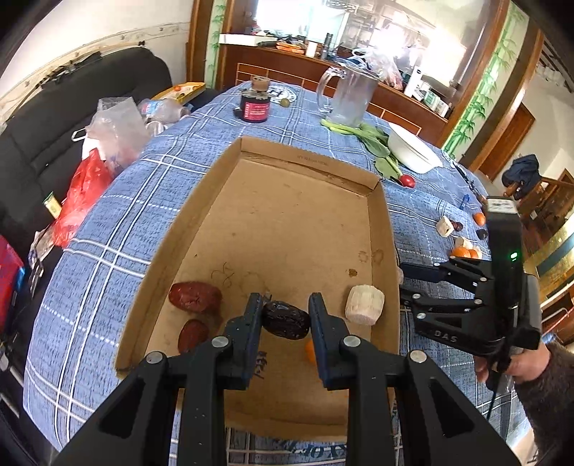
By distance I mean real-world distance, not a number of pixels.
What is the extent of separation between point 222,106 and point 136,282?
37.9 cm

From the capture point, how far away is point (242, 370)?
0.221 feet

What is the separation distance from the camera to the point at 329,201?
0.282 m

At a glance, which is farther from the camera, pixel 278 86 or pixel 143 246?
pixel 278 86

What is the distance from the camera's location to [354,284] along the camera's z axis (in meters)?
0.218

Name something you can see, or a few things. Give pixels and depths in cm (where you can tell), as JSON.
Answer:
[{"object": "dark wrinkled date", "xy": [285, 319], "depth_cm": 10.8}, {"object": "dark jar", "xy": [255, 103], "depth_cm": 34.3}, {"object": "glass jug", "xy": [350, 97]}, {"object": "pale cut chunk", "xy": [364, 304], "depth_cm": 17.5}, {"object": "cardboard tray", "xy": [308, 162], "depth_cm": 28.6}]

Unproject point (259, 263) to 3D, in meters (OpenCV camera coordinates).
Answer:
(-0.025, 0.021, 0.209)

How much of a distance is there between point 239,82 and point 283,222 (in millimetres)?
1136

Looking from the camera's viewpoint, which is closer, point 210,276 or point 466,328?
point 466,328

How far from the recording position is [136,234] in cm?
19.3

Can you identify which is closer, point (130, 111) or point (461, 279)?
point (461, 279)

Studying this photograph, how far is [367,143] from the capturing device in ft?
1.354

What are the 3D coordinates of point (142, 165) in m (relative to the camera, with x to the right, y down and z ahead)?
(-0.197, -0.105, 0.242)

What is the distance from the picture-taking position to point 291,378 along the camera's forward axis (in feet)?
0.505

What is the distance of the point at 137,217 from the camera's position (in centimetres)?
20.3

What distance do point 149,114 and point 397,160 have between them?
91.0 centimetres

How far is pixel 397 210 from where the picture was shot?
1.015 feet

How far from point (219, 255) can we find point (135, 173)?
0.175 meters
